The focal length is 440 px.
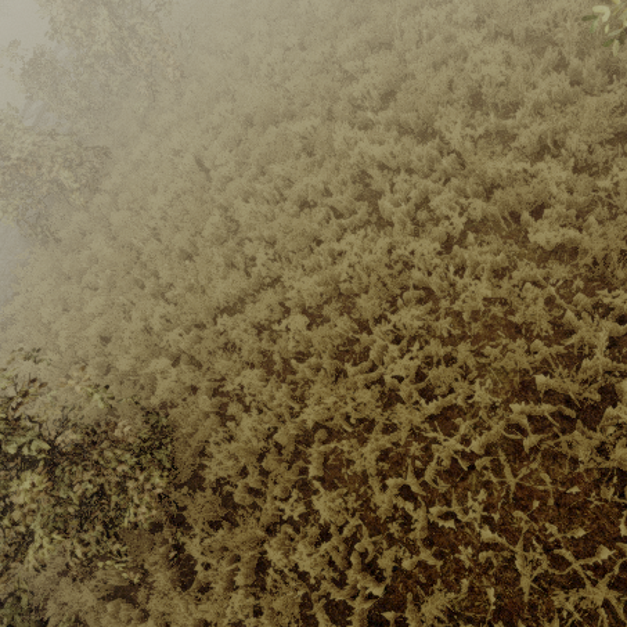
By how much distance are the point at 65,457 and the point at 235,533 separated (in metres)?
2.48

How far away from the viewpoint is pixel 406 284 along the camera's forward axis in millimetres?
6702

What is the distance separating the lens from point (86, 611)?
6511 millimetres

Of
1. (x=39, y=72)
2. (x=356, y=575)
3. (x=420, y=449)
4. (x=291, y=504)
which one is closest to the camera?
(x=356, y=575)

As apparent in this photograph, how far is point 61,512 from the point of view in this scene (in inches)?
196

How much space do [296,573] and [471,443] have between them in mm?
2755

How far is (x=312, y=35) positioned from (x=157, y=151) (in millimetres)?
4859

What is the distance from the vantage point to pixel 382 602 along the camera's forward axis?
5.20 metres

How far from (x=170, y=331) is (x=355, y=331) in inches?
136

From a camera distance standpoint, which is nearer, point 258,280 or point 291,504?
point 291,504

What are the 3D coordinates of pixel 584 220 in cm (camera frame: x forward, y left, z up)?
(600, -354, 122)

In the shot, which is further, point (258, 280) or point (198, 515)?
point (258, 280)

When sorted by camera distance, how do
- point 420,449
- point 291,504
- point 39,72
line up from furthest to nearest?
point 39,72 > point 291,504 > point 420,449

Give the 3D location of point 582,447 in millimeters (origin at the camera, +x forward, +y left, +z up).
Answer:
(4551, -2626, -1315)

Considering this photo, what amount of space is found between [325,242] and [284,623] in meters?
5.46

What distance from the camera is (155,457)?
580cm

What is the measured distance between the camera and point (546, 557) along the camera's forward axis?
4.72 m

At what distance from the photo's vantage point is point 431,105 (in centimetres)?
756

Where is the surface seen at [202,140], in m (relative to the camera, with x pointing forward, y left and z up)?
(10.51, 2.71, 4.20)

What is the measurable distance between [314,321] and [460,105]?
4.33m

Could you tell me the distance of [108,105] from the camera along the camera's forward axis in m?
13.9

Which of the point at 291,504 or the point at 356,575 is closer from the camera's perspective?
the point at 356,575

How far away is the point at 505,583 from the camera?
15.7 ft
